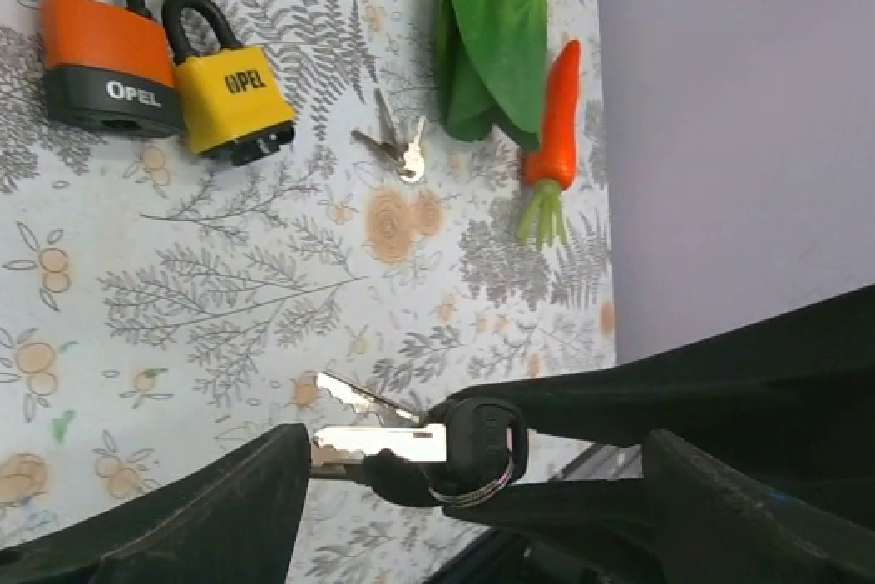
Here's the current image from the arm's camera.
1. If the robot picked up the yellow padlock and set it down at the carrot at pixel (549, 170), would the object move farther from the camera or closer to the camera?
farther
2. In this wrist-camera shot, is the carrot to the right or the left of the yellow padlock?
right
